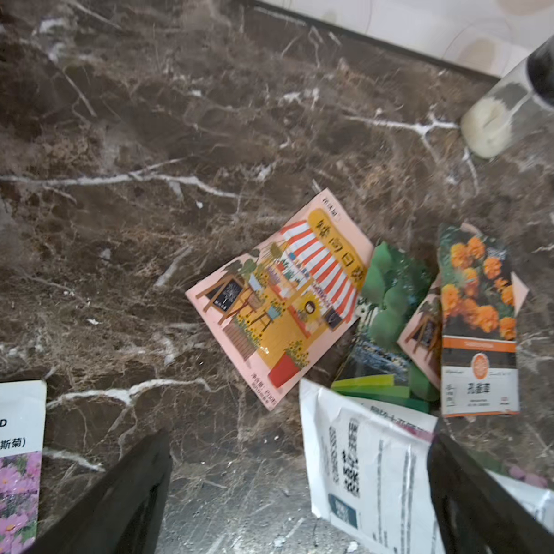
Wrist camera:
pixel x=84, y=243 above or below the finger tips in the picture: above
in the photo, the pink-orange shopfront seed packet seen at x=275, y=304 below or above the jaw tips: above
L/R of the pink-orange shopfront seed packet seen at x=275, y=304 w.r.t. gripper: left
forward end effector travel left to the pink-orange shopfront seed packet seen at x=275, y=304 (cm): 16.9
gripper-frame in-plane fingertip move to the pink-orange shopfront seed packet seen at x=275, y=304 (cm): 1.6 to the left, 5.5 down
